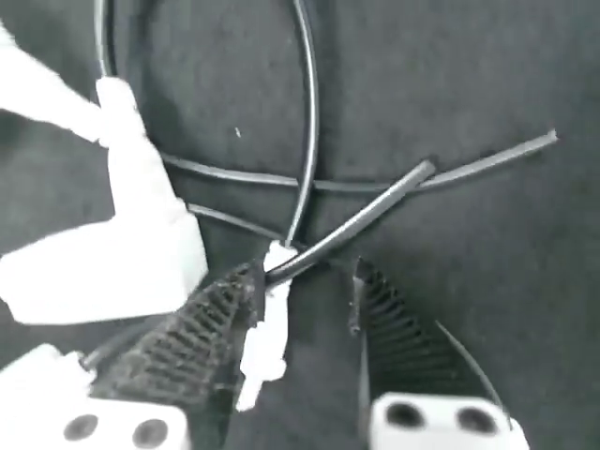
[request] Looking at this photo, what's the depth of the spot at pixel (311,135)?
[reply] Maybe 0.121 m.
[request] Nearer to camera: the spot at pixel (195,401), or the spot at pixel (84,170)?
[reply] It's the spot at pixel (195,401).
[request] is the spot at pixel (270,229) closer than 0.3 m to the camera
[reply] Yes
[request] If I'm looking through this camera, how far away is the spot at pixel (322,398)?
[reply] Approximately 0.149 m.
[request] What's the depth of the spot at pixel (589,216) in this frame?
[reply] It's roughly 0.129 m from the lens.
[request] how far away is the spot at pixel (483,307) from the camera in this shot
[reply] Its depth is about 0.138 m.
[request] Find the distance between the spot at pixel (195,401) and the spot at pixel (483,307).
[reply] approx 0.098 m
